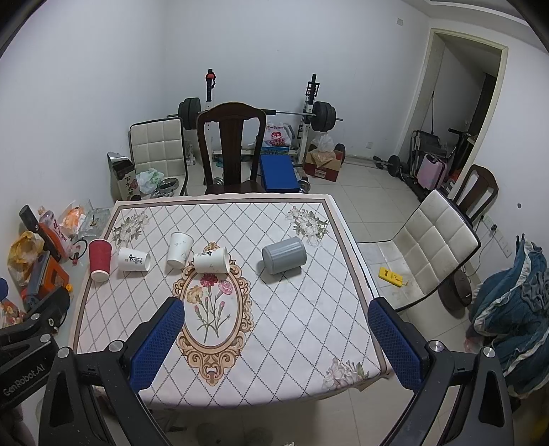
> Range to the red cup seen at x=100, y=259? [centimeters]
49.9 cm.
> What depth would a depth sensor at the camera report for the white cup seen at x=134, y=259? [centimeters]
52.6 cm.
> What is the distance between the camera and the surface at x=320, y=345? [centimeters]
47.2 cm.
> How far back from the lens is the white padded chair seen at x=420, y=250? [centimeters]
97.0 cm.
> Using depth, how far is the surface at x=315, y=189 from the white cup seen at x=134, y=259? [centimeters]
196.5 cm.
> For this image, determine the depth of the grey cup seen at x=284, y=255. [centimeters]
57.4 cm.
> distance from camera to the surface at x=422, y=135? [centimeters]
241.2 cm.
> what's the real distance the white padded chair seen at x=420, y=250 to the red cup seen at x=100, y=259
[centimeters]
138.0 cm.
